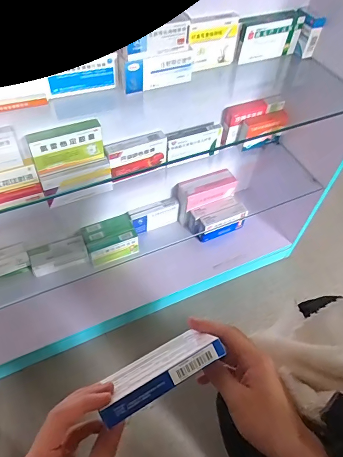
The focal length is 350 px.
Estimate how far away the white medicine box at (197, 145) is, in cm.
86.9
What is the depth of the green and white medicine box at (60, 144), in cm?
70.7
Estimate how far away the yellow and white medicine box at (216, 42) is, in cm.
68.5
